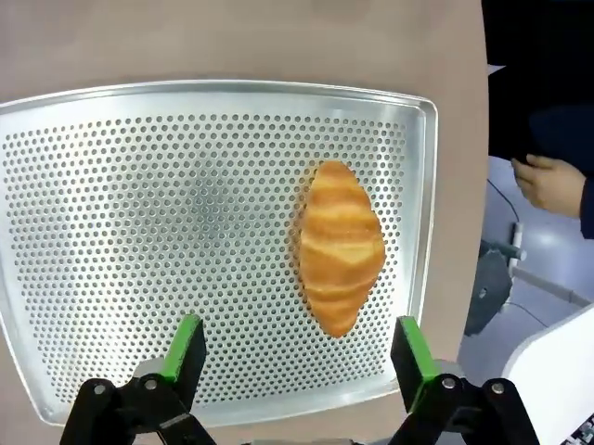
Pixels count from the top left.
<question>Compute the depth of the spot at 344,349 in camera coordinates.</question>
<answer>0.313 m</answer>
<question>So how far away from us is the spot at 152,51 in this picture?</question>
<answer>0.212 m</answer>
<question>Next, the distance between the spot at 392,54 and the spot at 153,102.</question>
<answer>0.204 m</answer>
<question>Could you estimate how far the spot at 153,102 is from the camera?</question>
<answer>0.220 m</answer>
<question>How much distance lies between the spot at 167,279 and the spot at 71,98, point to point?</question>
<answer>0.163 m</answer>
